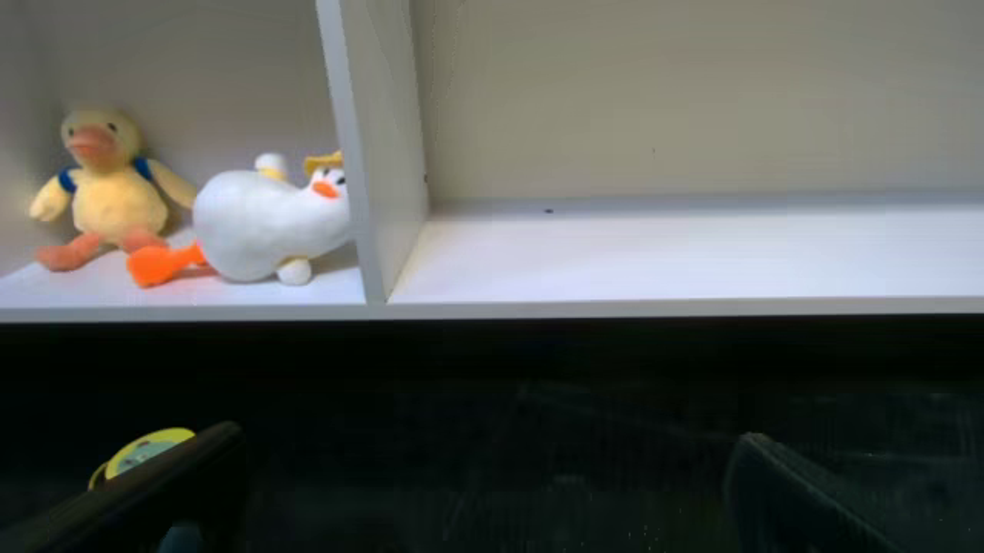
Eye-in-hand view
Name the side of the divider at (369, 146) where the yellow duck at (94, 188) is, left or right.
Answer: Left.
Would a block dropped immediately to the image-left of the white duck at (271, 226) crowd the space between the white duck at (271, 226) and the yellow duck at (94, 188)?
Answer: Yes.
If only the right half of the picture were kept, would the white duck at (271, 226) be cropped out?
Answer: Yes.
